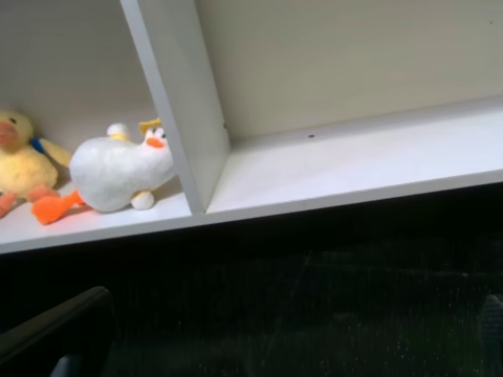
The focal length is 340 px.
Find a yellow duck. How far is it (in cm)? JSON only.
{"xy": [20, 165], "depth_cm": 41.4}
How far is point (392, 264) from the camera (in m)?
0.343
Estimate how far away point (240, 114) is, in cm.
47.6
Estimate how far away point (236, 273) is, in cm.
37.7
